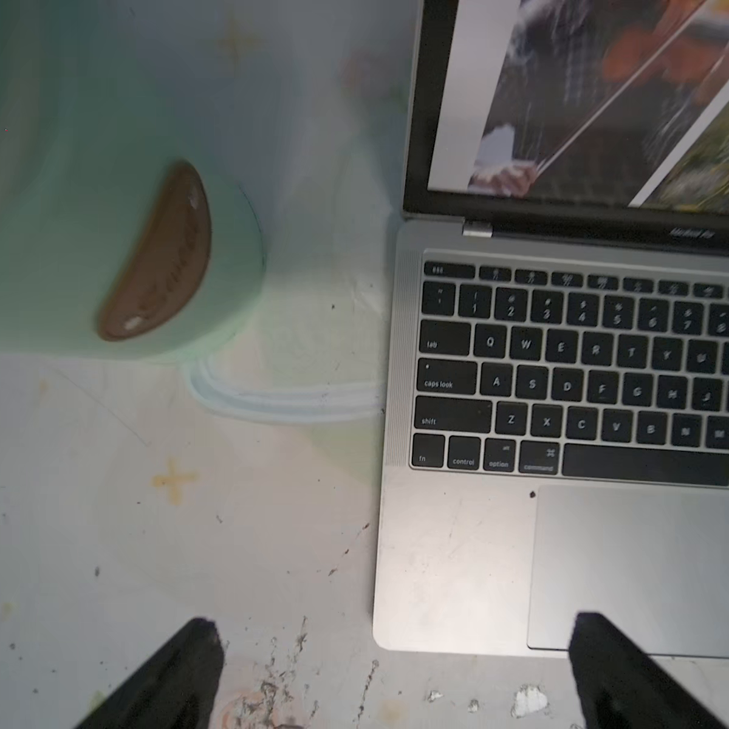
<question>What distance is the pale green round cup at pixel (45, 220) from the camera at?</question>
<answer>8.4 centimeters</answer>
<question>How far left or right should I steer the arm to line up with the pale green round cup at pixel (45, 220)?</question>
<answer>7.2 centimeters to the left</answer>
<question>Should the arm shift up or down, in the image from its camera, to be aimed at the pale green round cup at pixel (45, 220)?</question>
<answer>up</answer>
